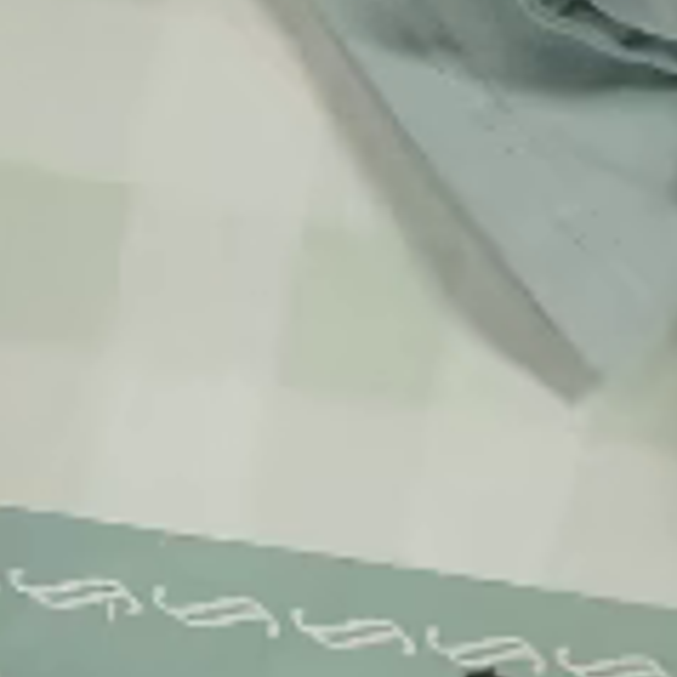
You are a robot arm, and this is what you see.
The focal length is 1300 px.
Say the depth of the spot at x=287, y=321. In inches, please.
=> 12.7 inches
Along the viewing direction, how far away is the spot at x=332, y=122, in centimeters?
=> 31.9 centimeters
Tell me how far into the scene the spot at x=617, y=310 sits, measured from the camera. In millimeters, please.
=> 338 millimeters
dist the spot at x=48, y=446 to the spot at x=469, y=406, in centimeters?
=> 10.7 centimeters
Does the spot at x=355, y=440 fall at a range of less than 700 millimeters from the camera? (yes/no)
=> yes
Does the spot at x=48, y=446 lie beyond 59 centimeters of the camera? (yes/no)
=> no
